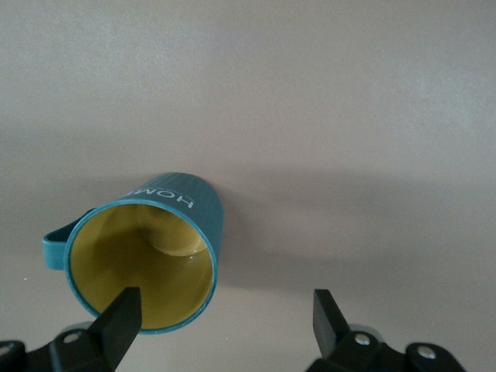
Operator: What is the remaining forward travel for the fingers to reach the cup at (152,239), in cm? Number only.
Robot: 9.6
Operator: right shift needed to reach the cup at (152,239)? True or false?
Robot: False
